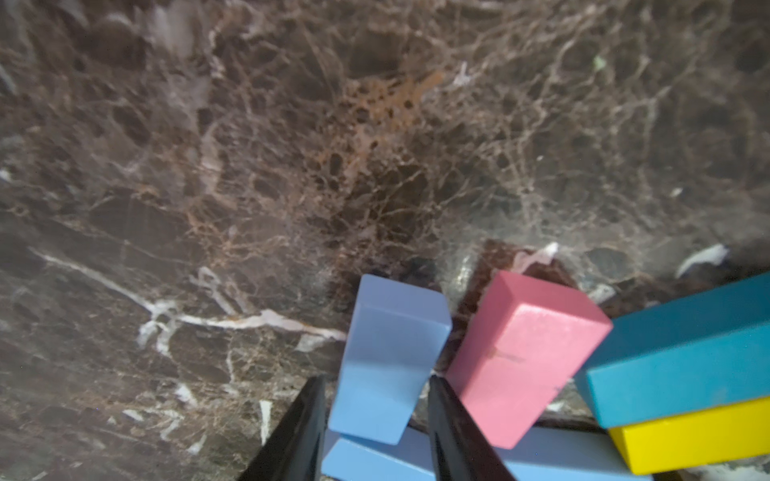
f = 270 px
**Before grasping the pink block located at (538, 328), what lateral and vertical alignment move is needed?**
Right: 0.045 meters / up: 0.033 meters

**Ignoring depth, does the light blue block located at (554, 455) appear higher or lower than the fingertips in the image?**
Lower

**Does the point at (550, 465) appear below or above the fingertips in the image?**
Below

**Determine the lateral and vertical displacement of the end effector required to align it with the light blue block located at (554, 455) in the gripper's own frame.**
Right: 0.071 meters / down: 0.033 meters

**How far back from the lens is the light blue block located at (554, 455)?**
0.108 meters

